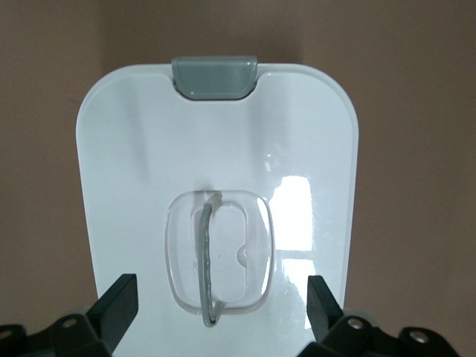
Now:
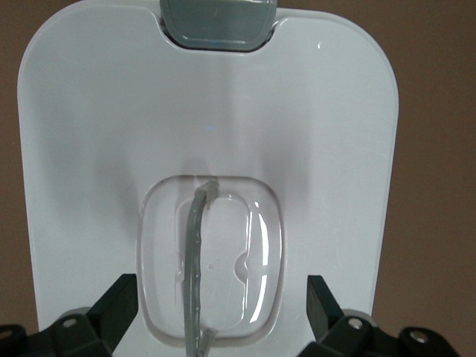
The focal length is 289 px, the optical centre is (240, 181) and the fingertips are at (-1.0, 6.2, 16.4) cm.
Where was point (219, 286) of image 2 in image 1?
[225, 270]
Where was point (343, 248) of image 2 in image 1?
[319, 240]
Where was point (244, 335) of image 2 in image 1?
[246, 306]
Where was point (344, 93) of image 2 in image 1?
[313, 124]
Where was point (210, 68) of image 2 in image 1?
[212, 113]
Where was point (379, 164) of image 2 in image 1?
[343, 176]
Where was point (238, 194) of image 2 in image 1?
[237, 202]
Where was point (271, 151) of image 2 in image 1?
[259, 170]
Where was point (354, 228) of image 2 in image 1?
[326, 226]
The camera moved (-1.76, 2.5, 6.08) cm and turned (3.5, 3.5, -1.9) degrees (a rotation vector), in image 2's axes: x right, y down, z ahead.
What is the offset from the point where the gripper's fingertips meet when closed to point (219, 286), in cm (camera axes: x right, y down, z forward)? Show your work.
Same point in image 1: (225, 270)
Lens distortion: small, but the point shifts too little to triangulate reliably
Depth by eye: about 19.7 cm
Right of the camera = (x - centre x) * depth / focal length = (219 - 240) * 19.7 / 289 = -1.4 cm
Down from the camera = (y - centre y) * depth / focal length = (286 - 181) * 19.7 / 289 = 7.2 cm
Offset = (right, down, depth) - fingertips = (-1.4, 7.2, 19.7) - (-1.0, 6.2, 16.4) = (-0.4, 1.0, 3.3) cm
Is that point where the fingertips would close? no
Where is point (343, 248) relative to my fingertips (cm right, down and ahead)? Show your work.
Same point in image 1: (319, 240)
Lens distortion: small
With the camera's turn undone = (319, 240) rotated by (-3.5, -3.5, 1.9) degrees = (299, 260)
Parallax in x = 299 - 343 = -44 px
Pixels from centre = 299 - 240 = 59 px
Depth = (focal length * move right - pixels from centre * move ahead) / parallax = (289 * (-1.76) - 59 * 6.08) / (-44) = (-508.64 - 358.72) / (-44) = -867.36 / (-44) = 19.7 cm
Right of the camera = (x - centre x) * depth / focal length = (343 - 240) * 19.7 / 289 = 7.0 cm
Down from the camera = (y - centre y) * depth / focal length = (248 - 181) * 19.7 / 289 = 4.6 cm
Offset = (right, down, depth) - fingertips = (7.0, 4.6, 19.7) - (-1.0, 6.2, 16.4) = (8.0, -1.6, 3.3) cm
Is that point where the fingertips would close? no
